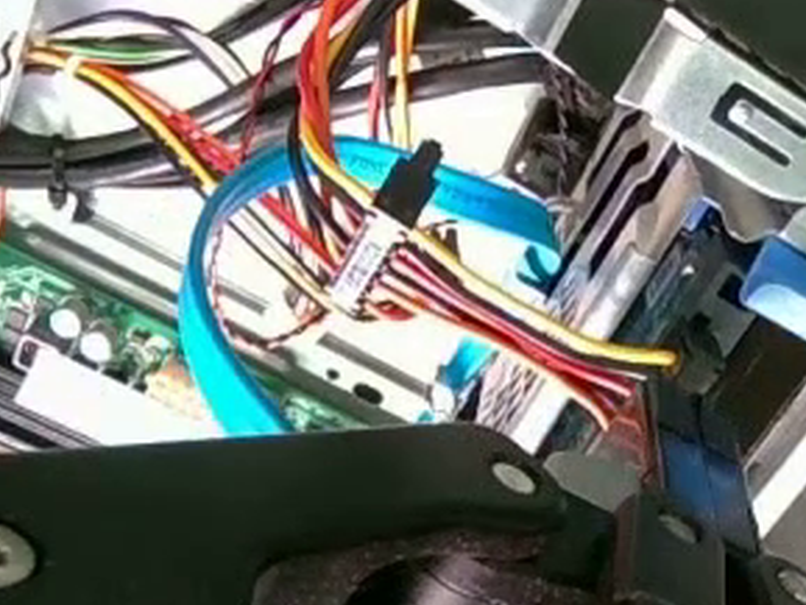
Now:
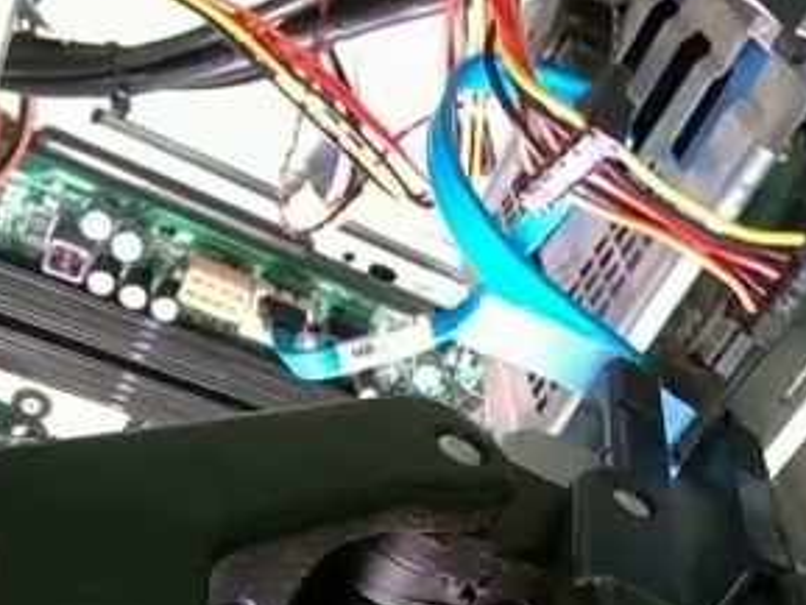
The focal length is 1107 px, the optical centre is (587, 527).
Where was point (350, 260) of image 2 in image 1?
[333, 378]
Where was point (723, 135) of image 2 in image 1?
[621, 242]
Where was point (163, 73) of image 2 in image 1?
[101, 169]
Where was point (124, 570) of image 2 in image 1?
on the gripper
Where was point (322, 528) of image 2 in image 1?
on the gripper
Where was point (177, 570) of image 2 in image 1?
on the gripper
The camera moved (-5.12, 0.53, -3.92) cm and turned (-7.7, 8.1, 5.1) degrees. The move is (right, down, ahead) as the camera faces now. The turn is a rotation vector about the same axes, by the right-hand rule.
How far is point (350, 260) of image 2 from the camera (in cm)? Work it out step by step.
Same point in image 1: (333, 378)
Lens distortion: small
Without the rotation = (333, 378) rotated by (7.7, -8.1, -5.1) degrees = (132, 245)
Parallax in x = 132 - 350 = -218 px
Pixels from centre = 132 - 587 = -455 px
Depth = (focal length × move right - pixels from centre × move ahead) / parallax = (1107 × (-5.12) - (-455) × (-3.92)) / (-218) = (-5667.84 - 1783.6) / (-218) = -7451.44 / (-218) = 34.2 cm
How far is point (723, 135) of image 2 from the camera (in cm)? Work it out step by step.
Same point in image 1: (621, 242)
Lens distortion: small
Without the rotation = (621, 242) rotated by (7.7, -8.1, -5.1) degrees = (428, 79)
Parallax in x = 428 - 723 = -295 px
Pixels from centre = 428 - 587 = -159 px
Depth = (focal length × move right - pixels from centre × move ahead) / parallax = (1107 × (-5.12) - (-159) × (-3.92)) / (-295) = (-5667.84 - 623.28) / (-295) = -6291.12 / (-295) = 21.3 cm
